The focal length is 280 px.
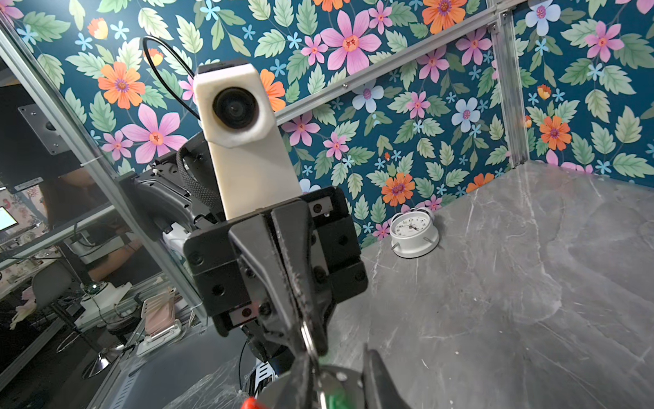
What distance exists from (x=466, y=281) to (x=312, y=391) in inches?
20.62

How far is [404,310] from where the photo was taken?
52.4 cm

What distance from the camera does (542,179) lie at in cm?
67.4

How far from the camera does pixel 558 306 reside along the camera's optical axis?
0.406m

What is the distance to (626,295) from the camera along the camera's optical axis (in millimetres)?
376

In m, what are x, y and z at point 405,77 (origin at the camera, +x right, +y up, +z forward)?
(0.209, 0.314, 0.719)

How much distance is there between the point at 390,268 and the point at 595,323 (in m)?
0.353

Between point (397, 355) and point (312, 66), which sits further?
point (312, 66)

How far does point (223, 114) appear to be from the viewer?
0.141m

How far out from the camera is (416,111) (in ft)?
2.468

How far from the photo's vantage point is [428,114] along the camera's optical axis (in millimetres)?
758

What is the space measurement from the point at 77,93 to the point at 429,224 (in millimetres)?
817

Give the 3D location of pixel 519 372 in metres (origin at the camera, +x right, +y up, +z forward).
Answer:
(0.258, -0.211, 0.358)

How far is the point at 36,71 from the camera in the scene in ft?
1.880

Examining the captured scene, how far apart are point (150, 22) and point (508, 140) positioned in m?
0.965

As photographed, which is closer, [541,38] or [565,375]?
[565,375]

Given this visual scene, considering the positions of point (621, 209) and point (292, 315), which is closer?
point (292, 315)

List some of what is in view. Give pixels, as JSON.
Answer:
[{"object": "small silver split ring", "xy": [309, 342]}]
